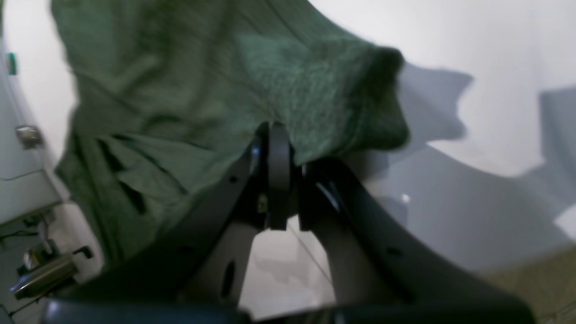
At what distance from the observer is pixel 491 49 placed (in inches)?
4.17

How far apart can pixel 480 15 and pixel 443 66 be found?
2.3 cm

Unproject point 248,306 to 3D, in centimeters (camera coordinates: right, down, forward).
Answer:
(-4.6, 16.3, 27.7)

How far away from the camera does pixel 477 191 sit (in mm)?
125

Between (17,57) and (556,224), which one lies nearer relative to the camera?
(556,224)

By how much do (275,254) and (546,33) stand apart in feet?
0.714

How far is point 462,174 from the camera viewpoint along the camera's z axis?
0.414ft

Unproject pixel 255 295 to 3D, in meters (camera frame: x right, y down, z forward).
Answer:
(-0.035, 0.142, 0.263)

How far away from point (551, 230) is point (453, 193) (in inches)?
1.67

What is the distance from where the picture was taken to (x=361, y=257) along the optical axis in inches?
2.37

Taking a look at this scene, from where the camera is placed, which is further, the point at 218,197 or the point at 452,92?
the point at 452,92

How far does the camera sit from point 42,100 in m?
0.444

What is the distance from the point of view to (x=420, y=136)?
13.1 cm

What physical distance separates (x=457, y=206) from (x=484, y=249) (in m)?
0.027

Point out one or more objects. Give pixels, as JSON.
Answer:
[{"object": "t-shirt", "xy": [180, 89]}]

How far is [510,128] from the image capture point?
0.110m

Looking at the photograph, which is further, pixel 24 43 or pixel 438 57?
pixel 24 43

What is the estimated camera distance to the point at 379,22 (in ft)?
0.411
